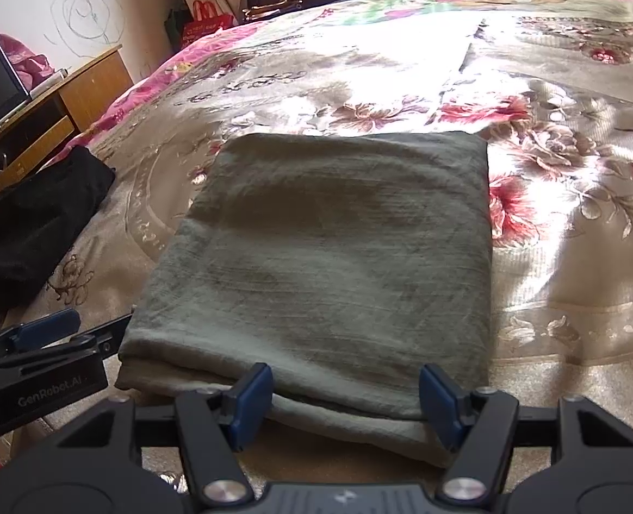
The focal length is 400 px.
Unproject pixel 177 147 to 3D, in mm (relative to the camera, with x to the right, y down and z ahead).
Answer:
(-177, -139, 479)

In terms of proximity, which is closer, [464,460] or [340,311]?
[464,460]

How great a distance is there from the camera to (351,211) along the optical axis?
0.235 m

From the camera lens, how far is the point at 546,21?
21.54 inches

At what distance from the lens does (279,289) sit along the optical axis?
0.212 m

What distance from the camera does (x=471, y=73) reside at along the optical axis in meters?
0.431

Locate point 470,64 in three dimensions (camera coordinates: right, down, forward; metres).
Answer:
(0.193, -0.251, 0.452)

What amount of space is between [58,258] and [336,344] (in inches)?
14.52

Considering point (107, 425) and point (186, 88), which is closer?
point (107, 425)

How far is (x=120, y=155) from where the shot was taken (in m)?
0.554

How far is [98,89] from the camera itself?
1.322 m

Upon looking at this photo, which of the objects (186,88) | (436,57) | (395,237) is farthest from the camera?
(186,88)

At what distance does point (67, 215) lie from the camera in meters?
0.412

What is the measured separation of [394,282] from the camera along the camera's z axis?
19.7cm

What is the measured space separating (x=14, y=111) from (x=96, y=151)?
1075 mm

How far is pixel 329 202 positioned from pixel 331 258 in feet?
0.135

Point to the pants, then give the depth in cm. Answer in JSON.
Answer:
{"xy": [327, 259], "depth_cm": 21.8}

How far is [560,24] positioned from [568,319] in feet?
2.090
